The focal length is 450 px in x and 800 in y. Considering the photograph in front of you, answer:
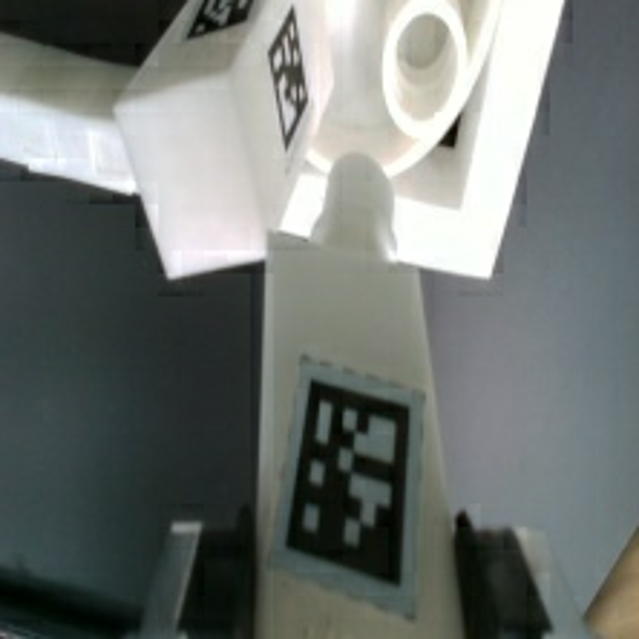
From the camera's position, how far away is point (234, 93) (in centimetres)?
12.6

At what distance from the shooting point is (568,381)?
0.27 m

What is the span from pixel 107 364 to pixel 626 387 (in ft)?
1.08

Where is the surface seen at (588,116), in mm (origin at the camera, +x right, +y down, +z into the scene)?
(124, -53, 209)

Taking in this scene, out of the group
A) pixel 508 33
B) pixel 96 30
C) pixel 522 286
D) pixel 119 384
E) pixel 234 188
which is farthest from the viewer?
pixel 119 384

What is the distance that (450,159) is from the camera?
8.47 inches

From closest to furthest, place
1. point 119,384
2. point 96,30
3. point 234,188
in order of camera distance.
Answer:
1. point 234,188
2. point 96,30
3. point 119,384

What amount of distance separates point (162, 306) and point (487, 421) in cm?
21.1

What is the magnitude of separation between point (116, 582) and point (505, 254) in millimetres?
381

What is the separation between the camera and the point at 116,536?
400 mm

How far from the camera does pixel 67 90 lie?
0.679ft

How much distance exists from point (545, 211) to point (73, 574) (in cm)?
43.6

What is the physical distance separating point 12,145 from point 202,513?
213 millimetres

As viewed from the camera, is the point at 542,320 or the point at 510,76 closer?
the point at 510,76

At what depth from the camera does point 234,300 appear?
278mm

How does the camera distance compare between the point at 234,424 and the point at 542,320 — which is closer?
the point at 542,320

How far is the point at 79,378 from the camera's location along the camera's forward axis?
1.053 ft

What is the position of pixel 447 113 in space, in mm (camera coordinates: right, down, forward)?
(52, -47, 183)

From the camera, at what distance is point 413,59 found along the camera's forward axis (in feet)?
0.66

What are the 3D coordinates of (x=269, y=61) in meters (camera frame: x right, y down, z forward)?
(-0.016, -0.045, 0.142)

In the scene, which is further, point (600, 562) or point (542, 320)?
point (600, 562)

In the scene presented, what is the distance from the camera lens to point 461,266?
0.698 feet

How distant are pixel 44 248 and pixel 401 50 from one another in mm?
221
